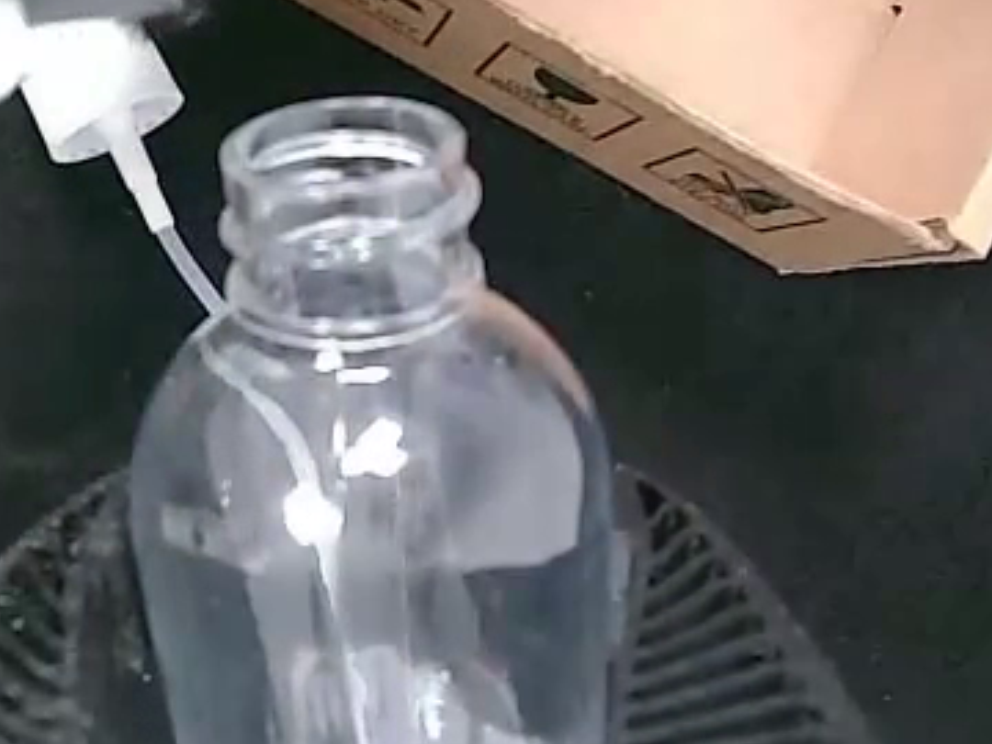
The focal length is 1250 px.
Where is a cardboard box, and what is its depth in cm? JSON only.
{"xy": [803, 4], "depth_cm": 22.7}
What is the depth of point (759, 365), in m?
0.227
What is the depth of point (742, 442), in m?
0.226
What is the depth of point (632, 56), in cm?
22.3
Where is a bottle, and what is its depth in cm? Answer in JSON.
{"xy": [373, 541], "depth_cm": 11.3}
